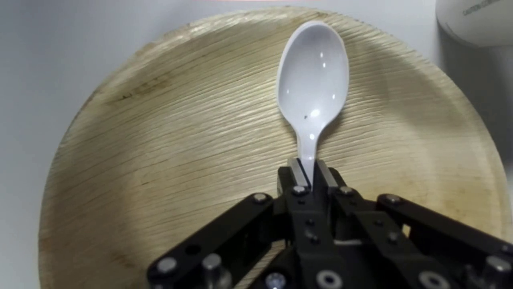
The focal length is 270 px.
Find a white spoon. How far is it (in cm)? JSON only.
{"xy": [314, 76], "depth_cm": 15.0}
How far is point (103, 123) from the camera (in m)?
0.146
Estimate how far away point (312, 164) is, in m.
0.157
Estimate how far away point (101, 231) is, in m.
0.165
